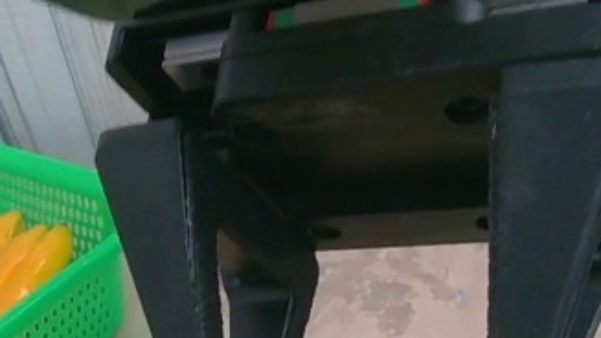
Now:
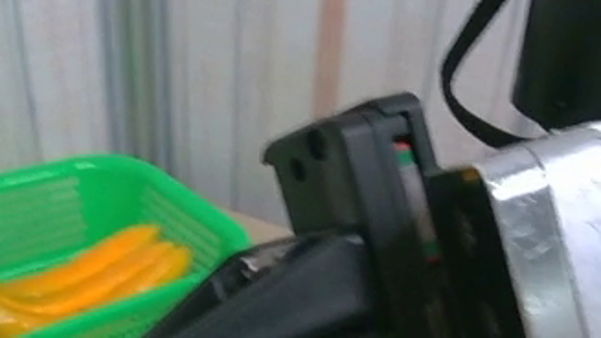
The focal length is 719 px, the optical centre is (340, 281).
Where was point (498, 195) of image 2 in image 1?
moved
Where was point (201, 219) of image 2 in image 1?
[68, 186]
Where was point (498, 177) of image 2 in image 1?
moved
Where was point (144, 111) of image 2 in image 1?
out of view
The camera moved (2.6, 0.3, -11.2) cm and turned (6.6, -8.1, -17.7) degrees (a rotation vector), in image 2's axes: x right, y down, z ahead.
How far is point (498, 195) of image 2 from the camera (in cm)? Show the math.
Same point in image 1: it moved, so can't triangulate
Estimated depth ≈ 11.5 cm
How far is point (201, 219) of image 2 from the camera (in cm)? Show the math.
Same point in image 1: (68, 186)
Lens distortion: small
Without the rotation = (68, 186) rotated by (-6.6, 8.1, 17.7) degrees = (207, 211)
Parallax in y = 211 − 219 = -8 px, too small to triangulate
Estimated depth ≈ 66.6 cm
